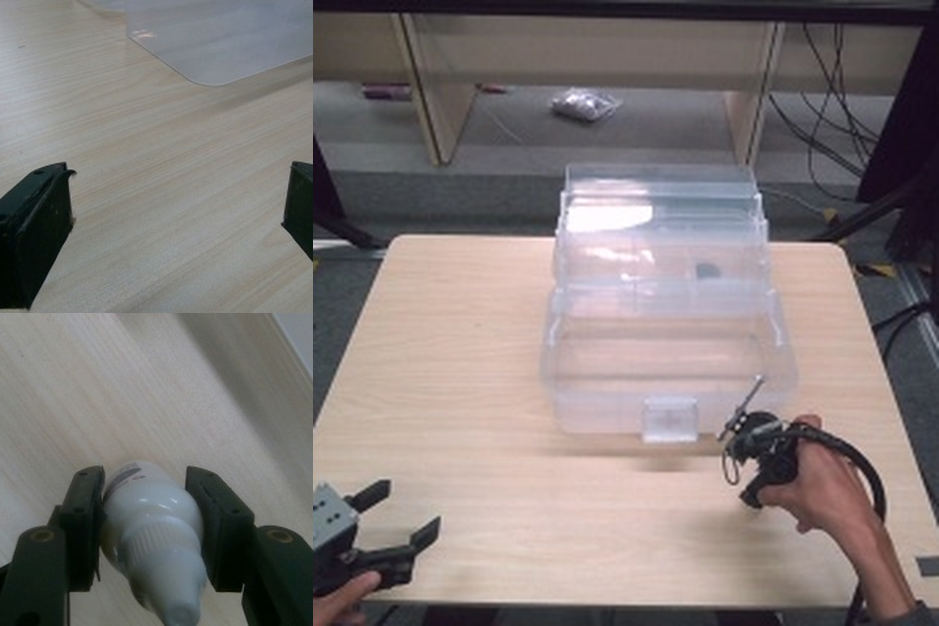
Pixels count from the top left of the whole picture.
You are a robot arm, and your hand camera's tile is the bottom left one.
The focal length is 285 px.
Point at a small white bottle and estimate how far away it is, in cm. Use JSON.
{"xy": [153, 528], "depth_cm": 7.2}
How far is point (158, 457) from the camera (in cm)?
13.8
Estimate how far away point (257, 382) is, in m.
0.133
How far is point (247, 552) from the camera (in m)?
0.074
